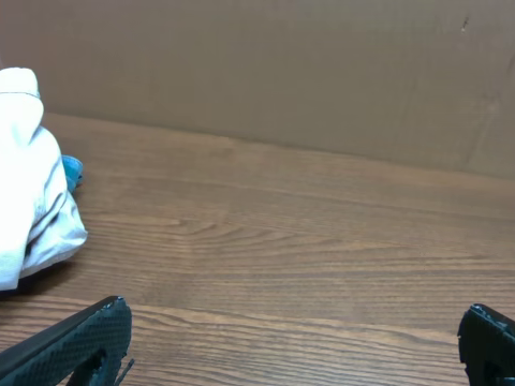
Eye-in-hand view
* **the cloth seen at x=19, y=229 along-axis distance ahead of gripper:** 13 cm
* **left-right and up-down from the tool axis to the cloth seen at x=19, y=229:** left by 19 cm, down by 6 cm
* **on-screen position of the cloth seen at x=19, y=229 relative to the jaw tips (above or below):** above
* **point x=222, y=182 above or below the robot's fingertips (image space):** above
